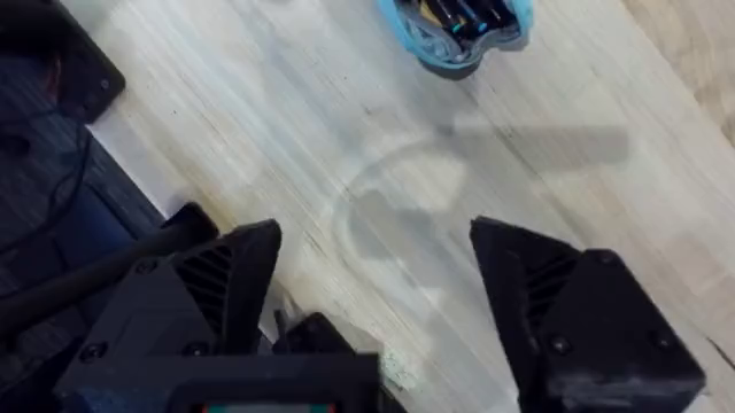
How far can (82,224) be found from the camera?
143.2 cm

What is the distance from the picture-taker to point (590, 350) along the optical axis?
9.5 cm

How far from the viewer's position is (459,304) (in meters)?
0.406

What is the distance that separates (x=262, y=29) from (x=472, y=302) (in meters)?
0.323

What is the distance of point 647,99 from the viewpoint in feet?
1.124

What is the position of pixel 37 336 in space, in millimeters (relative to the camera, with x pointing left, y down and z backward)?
(1294, 528, -1619)

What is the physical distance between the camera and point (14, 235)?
1487mm

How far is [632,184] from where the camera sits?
358 mm

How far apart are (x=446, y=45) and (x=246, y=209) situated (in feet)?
0.813

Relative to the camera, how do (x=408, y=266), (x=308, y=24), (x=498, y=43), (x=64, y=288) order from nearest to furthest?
(x=64, y=288) → (x=498, y=43) → (x=308, y=24) → (x=408, y=266)

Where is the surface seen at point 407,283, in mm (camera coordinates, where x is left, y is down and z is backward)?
(-34, 82, -412)

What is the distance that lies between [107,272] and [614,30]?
44.2 cm

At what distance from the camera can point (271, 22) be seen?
0.382 meters

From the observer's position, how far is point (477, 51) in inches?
12.68

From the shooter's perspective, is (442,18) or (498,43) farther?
(498,43)

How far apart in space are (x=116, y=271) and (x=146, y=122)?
0.167m

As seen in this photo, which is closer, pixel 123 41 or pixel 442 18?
pixel 442 18

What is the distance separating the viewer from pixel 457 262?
39.8cm

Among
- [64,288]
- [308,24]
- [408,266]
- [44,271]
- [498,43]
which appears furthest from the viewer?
[44,271]

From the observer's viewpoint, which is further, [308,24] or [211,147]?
[211,147]

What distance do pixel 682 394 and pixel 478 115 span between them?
30.4cm

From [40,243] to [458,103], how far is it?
5.517ft

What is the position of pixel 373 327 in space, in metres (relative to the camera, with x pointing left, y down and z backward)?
(-0.001, 0.130, -0.427)
